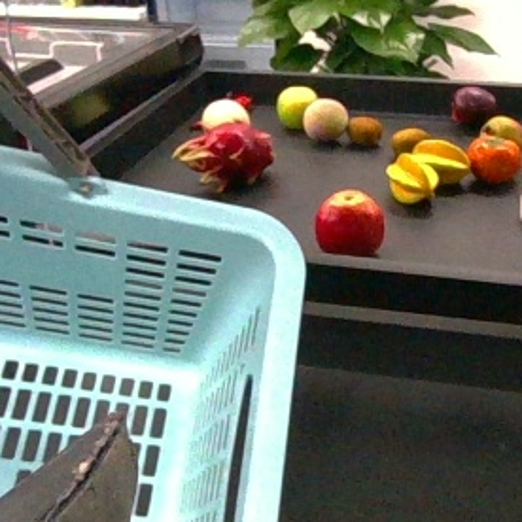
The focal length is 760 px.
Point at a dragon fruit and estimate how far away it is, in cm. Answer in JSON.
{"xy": [233, 154], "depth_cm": 118.8}
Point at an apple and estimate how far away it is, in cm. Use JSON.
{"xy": [350, 220], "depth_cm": 100.1}
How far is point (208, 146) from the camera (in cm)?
118.5
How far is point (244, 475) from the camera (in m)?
0.34
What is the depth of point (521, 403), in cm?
76.5
